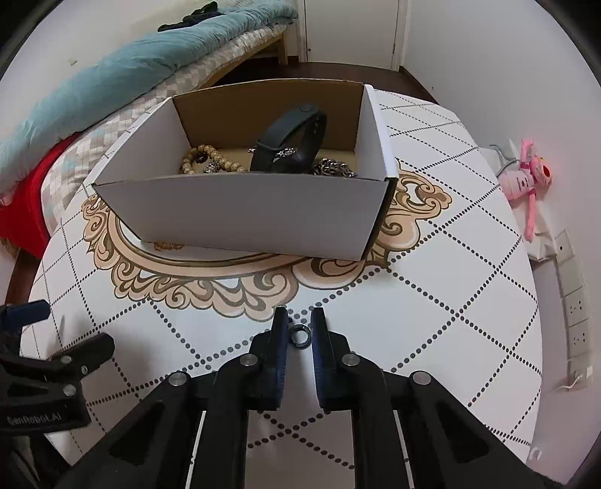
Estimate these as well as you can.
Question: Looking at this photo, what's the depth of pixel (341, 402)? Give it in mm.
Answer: 66

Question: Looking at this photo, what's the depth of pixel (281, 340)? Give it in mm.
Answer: 96

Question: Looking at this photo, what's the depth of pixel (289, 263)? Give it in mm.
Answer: 149

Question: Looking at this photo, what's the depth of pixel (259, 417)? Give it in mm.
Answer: 105

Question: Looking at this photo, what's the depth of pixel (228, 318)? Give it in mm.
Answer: 133

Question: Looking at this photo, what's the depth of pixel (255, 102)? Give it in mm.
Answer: 164

